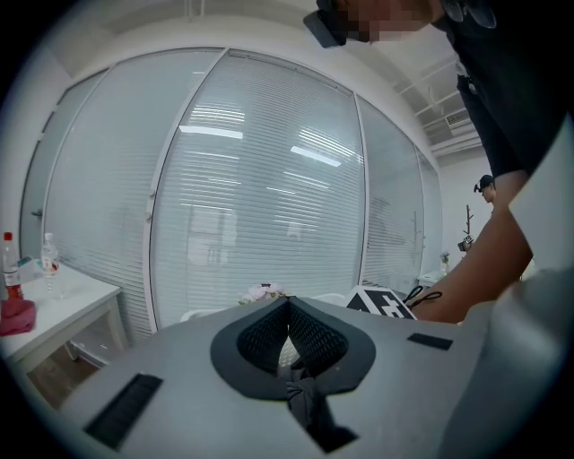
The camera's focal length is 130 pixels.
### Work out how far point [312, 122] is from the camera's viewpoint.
~665 millimeters

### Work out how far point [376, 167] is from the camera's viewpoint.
~821 millimeters

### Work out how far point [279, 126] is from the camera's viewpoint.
~602 millimeters

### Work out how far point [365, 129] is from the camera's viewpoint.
~806 millimeters

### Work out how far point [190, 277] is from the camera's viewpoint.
~482 millimeters

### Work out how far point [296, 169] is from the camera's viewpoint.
~632 millimeters

